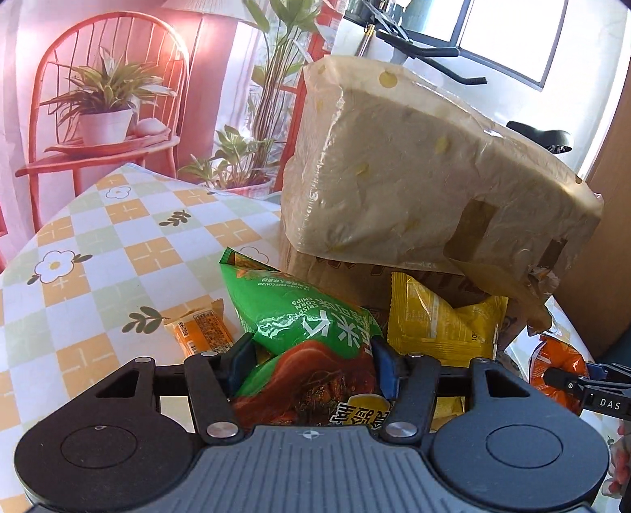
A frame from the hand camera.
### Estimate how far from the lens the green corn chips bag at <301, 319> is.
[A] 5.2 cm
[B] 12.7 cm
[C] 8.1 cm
B

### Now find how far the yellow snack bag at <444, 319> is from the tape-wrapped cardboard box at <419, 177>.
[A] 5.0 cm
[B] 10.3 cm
B

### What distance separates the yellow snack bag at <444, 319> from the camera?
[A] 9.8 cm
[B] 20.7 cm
B

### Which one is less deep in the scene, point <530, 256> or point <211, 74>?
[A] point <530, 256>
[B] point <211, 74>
A

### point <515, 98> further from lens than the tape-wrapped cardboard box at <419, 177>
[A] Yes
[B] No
A

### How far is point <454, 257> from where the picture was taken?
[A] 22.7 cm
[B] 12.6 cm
A

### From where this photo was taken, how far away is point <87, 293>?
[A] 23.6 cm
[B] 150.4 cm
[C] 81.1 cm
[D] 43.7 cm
A

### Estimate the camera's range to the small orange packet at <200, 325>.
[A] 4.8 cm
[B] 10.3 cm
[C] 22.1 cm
C

